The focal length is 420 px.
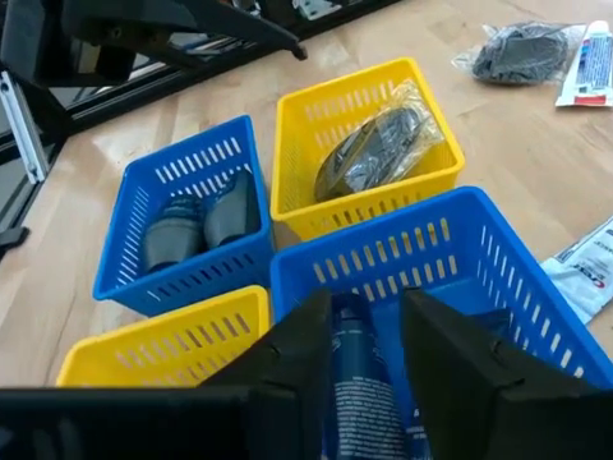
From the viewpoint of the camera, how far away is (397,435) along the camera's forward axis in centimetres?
17.2

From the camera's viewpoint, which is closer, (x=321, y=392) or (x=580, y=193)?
(x=321, y=392)

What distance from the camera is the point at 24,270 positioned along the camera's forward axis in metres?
0.41

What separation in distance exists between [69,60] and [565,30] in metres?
0.41

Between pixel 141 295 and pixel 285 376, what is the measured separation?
0.21 metres

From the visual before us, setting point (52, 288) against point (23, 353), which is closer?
point (23, 353)

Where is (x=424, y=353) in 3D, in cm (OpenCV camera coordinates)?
(2.4, 2.6, 8.4)

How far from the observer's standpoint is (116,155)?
51.9 cm

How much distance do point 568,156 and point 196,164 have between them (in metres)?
0.28

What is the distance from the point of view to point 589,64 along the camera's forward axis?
31.1cm

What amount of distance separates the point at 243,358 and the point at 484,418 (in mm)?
38

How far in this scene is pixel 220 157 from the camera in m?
0.36

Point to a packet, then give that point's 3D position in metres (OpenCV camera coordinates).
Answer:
(379, 141), at (0.050, -0.060, 0.281)

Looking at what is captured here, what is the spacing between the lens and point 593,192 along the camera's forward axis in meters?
0.24

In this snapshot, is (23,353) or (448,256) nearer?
(448,256)

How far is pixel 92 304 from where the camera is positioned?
0.33 meters

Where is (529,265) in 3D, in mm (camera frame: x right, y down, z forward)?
(90, 14, 162)

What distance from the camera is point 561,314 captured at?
14.5 centimetres
